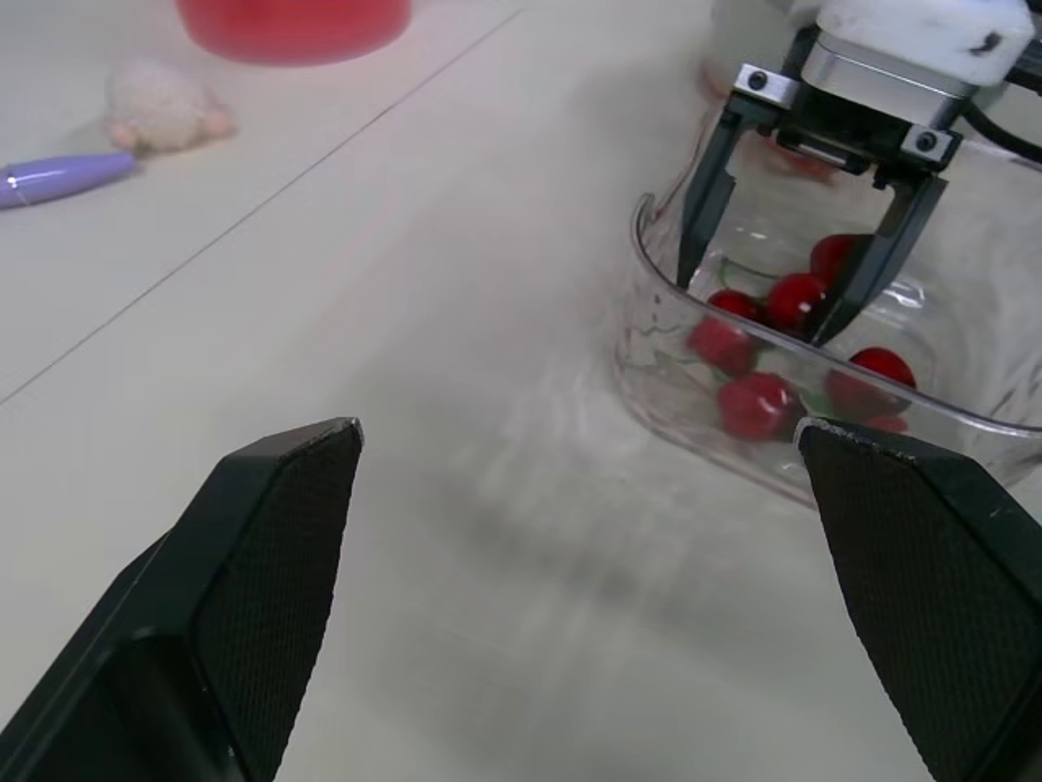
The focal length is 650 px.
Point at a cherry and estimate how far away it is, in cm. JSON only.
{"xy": [761, 408], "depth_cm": 22.2}
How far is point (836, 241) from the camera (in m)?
0.27
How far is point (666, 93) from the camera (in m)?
0.41
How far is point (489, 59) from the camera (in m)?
0.44
